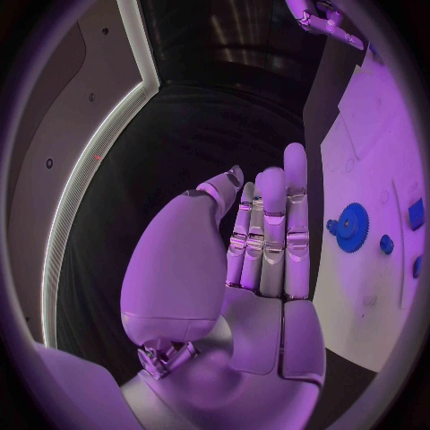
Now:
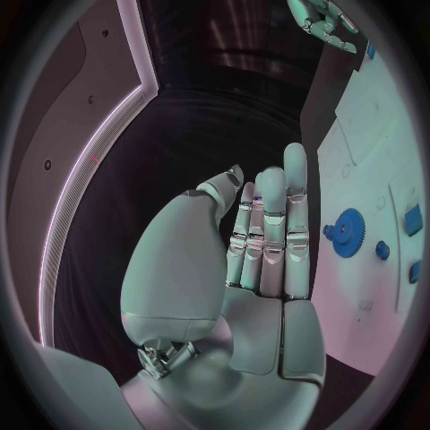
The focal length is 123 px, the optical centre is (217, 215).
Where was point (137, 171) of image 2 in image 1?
[139, 168]
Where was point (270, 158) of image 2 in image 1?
[271, 154]
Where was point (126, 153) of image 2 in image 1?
[128, 150]
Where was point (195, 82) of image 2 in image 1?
[197, 79]
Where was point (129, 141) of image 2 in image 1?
[131, 139]
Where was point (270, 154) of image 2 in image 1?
[272, 151]
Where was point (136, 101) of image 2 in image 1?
[137, 98]
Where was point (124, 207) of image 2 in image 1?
[126, 204]
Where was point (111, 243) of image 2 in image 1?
[113, 240]
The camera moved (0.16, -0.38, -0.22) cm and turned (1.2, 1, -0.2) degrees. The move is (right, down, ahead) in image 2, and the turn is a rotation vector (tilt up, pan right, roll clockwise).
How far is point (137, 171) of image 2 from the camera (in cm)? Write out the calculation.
In image 1: (139, 168)
Lens distortion: too large to triangulate
Depth by eye ≈ 74.7 cm
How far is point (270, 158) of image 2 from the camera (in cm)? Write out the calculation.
In image 1: (271, 154)
Lens distortion: too large to triangulate
Depth by eye ≈ 71.4 cm
